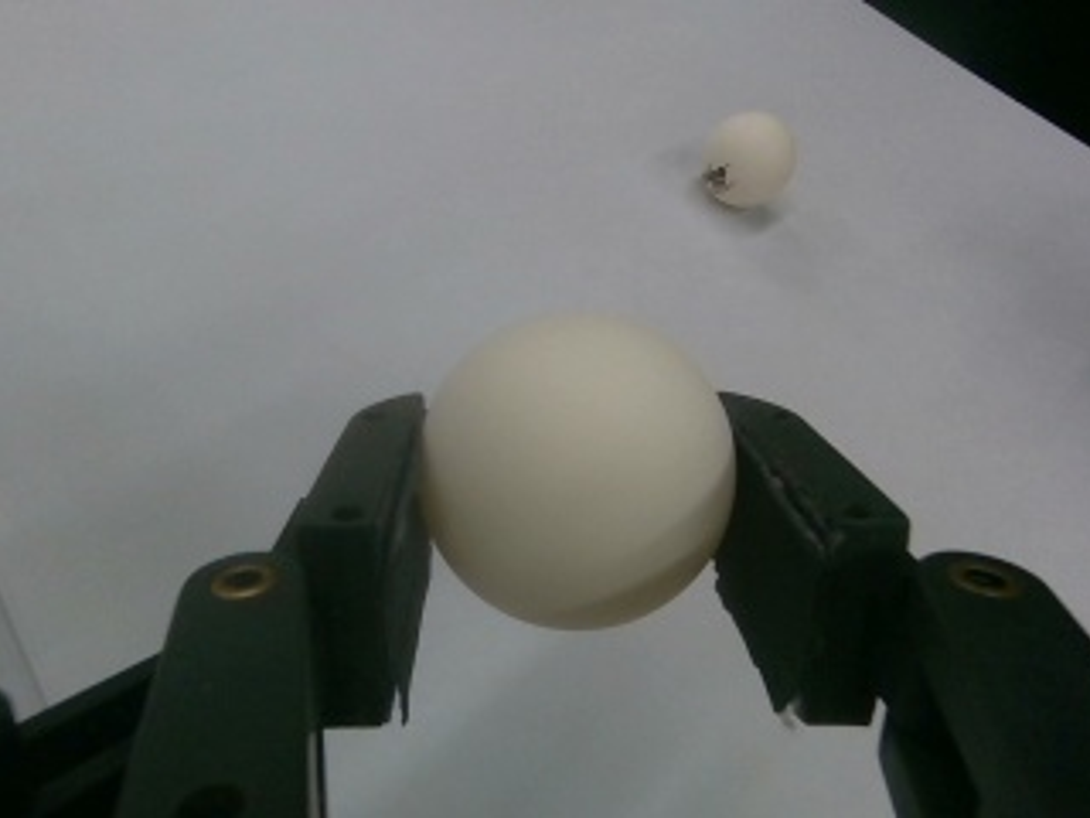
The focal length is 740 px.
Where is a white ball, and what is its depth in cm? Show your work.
Pixel: (580, 468)
Edge pixels: (424, 472), (734, 472)
Apparent size = 734 - 424 = 310 px
Actual size ≈ 3.2 cm
Depth = focal length * actual size / apparent size = 740 * 3.2 / 310 = 7.6 cm
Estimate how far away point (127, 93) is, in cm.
28.3
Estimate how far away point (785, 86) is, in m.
0.412
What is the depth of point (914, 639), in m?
0.058
